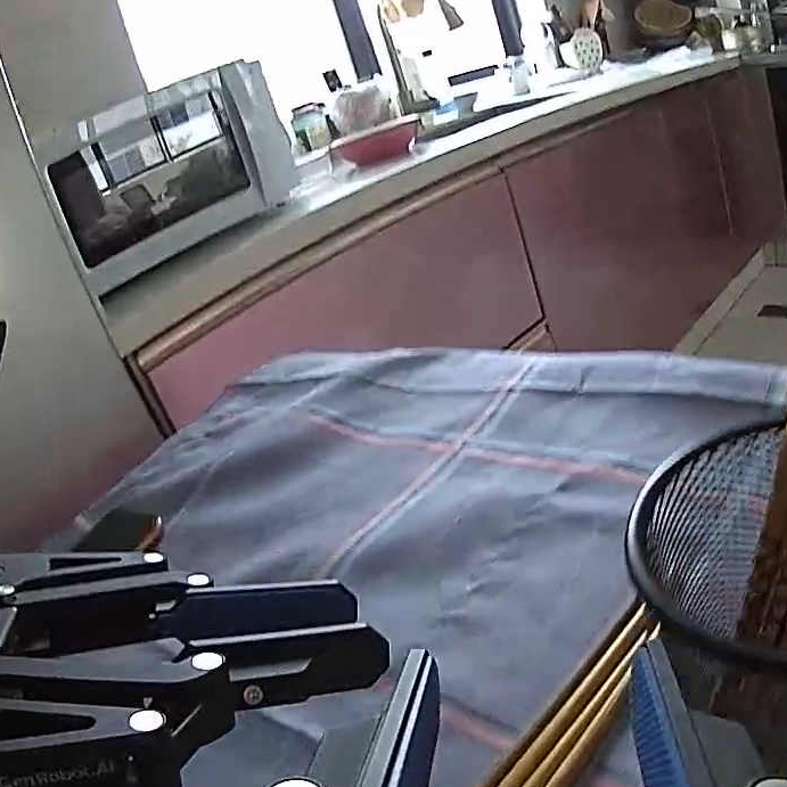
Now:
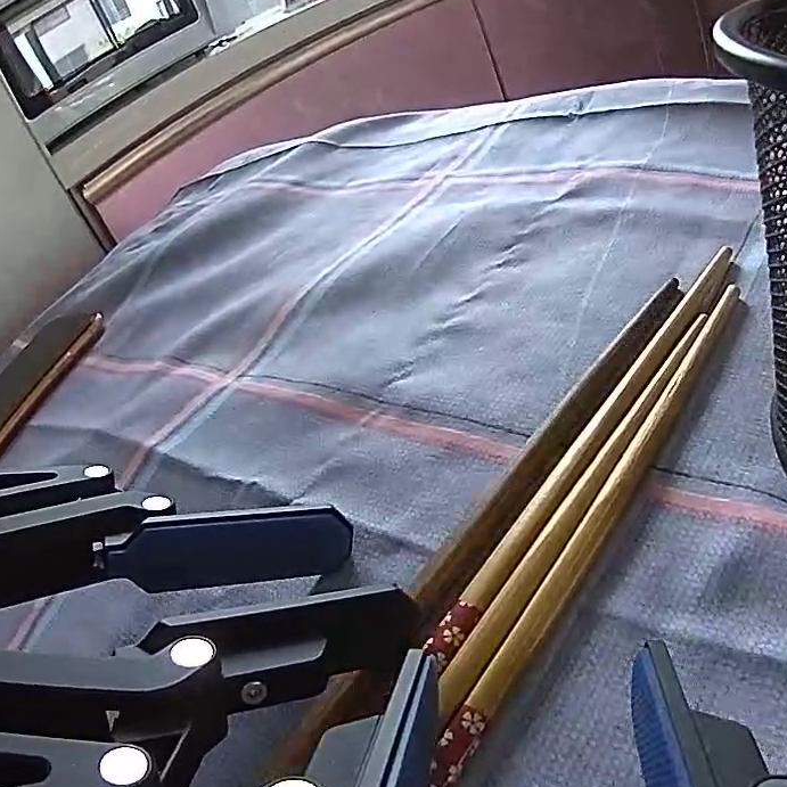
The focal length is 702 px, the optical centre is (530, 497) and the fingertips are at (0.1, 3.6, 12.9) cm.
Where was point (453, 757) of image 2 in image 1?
out of view
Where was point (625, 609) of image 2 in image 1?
out of view
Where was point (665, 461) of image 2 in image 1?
[599, 758]
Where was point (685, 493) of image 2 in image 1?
[608, 785]
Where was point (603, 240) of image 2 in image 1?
[582, 543]
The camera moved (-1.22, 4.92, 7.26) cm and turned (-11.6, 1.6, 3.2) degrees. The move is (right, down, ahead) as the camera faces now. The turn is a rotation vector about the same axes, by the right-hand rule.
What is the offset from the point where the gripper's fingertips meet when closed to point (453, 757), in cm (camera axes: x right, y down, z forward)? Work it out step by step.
Match in image 1: out of view, so can't triangulate
Depth by eye ~ 12.9 cm
Right of the camera ~ -1.5 cm
Down from the camera ~ 5.1 cm
Offset = (right, down, depth) - fingertips = (-1.5, 5.1, 12.9) - (0.1, 3.6, 12.9) = (-1.6, 1.5, 0.0) cm
If I closed now, would that point be between the fingertips? maybe
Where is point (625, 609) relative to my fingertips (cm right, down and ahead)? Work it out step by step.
Match in image 1: out of view, so can't triangulate
Depth by eye ~ 14.5 cm
Right of the camera = (x - centre x) * depth / focal length = (625 - 530) * 14.5 / 702 = 2.0 cm
Down from the camera = (y - centre y) * depth / focal length = (609 - 497) * 14.5 / 702 = 2.3 cm
Offset = (right, down, depth) - fingertips = (2.0, 2.3, 14.5) - (0.1, 3.6, 12.9) = (1.9, -1.3, 1.6) cm
If I closed now, would that point be between the fingertips? no
